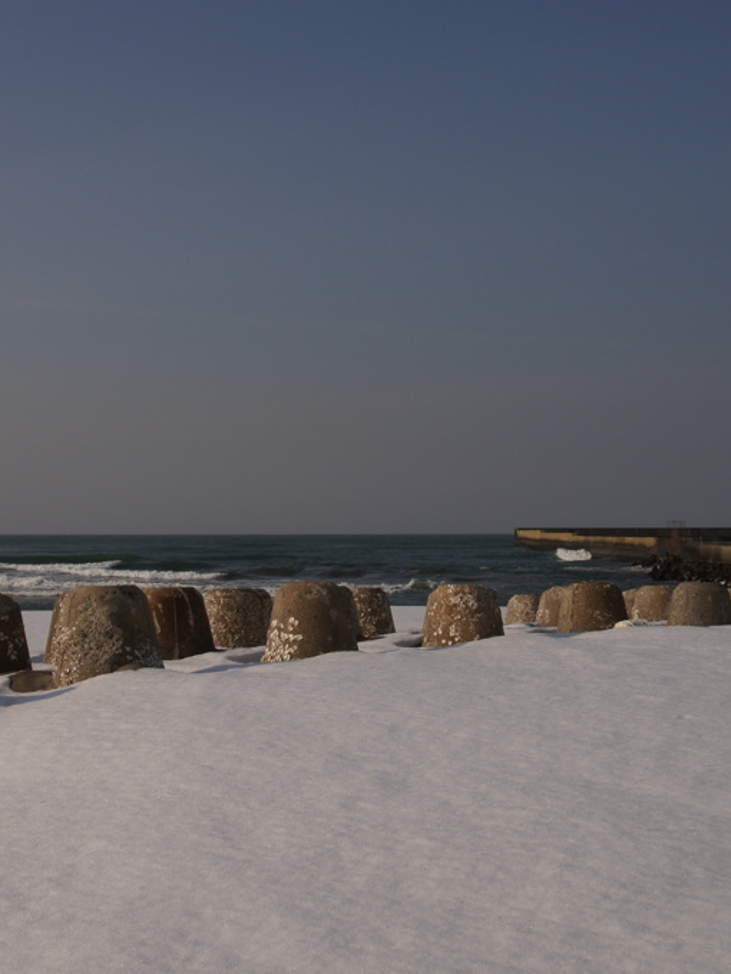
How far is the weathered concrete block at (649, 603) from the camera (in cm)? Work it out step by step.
Endpoints: (631, 618), (673, 585)
True size ≈ 42.9 cm
Size in the image = √((673 − 631)² + (618 − 585)²) = 53 px
Focal length ≈ 1070 px
Distance = focal length × true size / size in the image = 1070 × 42.9 / 53 = 866.1 cm
